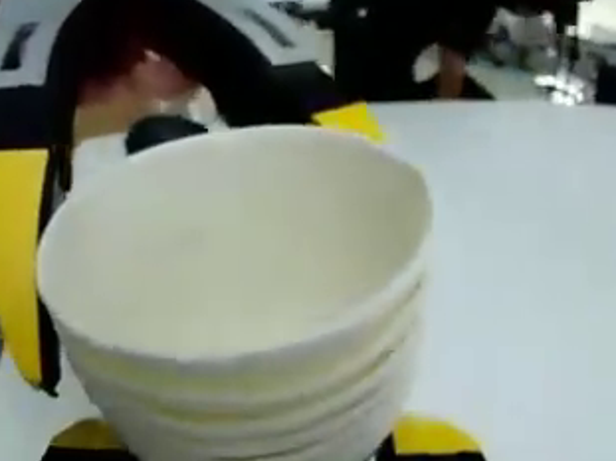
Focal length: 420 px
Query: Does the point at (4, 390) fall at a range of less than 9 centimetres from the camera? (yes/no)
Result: no
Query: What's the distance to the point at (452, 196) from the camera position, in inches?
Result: 14.4
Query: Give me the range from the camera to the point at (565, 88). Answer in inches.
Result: 153.7
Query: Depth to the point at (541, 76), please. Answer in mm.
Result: 4276
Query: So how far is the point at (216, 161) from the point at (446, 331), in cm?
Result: 18.8
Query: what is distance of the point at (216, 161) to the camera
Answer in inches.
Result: 3.7
